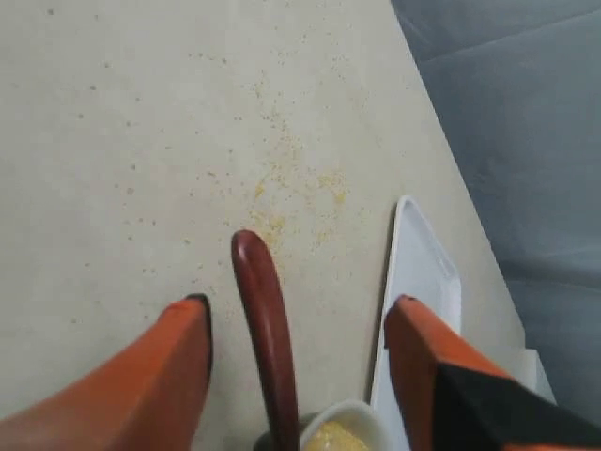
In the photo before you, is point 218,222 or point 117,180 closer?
point 117,180

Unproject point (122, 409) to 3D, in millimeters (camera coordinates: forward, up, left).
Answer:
(68, -30, 26)

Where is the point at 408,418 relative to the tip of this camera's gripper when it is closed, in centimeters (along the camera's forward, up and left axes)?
(-1.6, -1.6, -2.3)

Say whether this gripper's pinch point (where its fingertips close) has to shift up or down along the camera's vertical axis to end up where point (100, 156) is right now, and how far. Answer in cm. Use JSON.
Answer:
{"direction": "up", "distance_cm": 5.0}

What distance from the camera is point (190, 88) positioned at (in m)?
0.22

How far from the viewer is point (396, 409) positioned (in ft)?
1.19

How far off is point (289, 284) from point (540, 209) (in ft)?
2.25

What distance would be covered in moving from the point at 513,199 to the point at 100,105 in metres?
0.77

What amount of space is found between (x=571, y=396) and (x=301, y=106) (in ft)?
4.37

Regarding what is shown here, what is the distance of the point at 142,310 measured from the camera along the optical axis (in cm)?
18.2

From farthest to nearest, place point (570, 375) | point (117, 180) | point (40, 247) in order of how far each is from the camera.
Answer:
point (570, 375) > point (117, 180) > point (40, 247)

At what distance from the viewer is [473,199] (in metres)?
0.83

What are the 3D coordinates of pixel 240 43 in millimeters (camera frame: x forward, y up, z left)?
(253, 88, 32)

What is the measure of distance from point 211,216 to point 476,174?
66.5 centimetres

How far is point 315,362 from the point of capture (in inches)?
11.05

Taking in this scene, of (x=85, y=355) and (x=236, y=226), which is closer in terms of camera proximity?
(x=85, y=355)

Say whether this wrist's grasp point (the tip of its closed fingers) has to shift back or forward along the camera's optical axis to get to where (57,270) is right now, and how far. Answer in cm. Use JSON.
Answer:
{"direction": "forward", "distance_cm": 3.7}

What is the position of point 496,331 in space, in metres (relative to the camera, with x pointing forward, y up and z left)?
(0.712, -0.193, -0.301)

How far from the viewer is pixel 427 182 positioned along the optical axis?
0.51m

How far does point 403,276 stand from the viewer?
407mm

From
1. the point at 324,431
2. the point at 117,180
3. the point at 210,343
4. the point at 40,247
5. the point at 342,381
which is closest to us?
the point at 210,343

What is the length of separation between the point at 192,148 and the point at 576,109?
2.051 ft

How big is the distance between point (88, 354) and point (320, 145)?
0.20m

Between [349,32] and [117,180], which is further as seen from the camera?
[349,32]

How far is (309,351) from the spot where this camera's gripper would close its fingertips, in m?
0.17

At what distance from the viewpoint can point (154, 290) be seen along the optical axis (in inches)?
7.41

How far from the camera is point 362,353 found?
1.095 feet
